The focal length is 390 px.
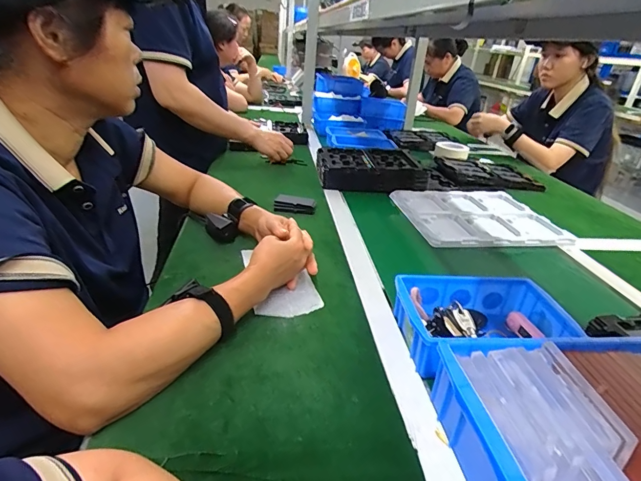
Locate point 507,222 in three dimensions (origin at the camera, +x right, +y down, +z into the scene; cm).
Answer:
(42.3, -4.0, 88.7)

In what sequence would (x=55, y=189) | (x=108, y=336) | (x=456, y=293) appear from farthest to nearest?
(x=456, y=293) > (x=55, y=189) > (x=108, y=336)

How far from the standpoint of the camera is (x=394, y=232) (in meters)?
1.308

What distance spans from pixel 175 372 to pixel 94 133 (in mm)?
367

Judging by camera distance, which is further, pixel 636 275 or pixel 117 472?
pixel 636 275

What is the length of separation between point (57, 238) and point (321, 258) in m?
0.377

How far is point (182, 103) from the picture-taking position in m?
0.971

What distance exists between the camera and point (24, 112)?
457mm

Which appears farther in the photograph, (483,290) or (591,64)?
(591,64)

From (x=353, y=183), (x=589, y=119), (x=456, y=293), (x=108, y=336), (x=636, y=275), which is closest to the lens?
(x=108, y=336)

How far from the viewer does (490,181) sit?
114.3 centimetres

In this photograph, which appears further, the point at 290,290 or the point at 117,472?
the point at 290,290

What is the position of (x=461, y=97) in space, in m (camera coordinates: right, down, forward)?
(0.812, -0.820, 2.247)

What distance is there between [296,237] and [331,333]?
14.9cm

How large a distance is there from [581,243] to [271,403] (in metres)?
0.736

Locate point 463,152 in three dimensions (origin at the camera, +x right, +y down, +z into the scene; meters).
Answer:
(0.482, -0.296, 1.320)

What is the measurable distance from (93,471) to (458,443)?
11.94 inches

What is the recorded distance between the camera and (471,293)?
55.8cm

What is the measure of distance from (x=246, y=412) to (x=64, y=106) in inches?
16.91

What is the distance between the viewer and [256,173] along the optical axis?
1149 millimetres

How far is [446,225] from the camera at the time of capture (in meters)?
0.858

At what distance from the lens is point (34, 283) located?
0.354 m

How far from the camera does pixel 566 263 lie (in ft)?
2.502
